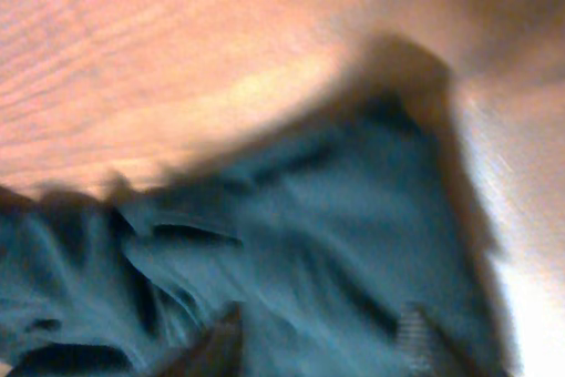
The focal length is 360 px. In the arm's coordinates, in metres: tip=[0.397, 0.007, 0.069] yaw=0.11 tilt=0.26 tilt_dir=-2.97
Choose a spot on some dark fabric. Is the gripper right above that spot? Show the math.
Dark fabric: at (309, 234)
Spot straight below the gripper: (365, 220)
Offset right in the picture ≈ -0.024 m
Offset up in the picture ≈ -0.011 m
Picture right, in the arm's axes = (cos(yaw), sin(yaw)) = (cos(0.11), sin(0.11)) = (0.994, 0.110)
Picture up, in the arm's axes = (-sin(yaw), cos(yaw)) = (-0.110, 0.994)
Move = offset right · picture right + offset up · picture up = -0.024 · (0.994, 0.110) + (-0.011) · (-0.110, 0.994) = (-0.023, -0.014) m
Target = tip + move = (0.397, 0.007) + (-0.023, -0.014) = (0.374, -0.007) m
Length of the move = √((-0.023)² + (-0.014)²) = 0.027 m
Lined up (within 0.02 m)? 0.027 ≥ 0.02, so no
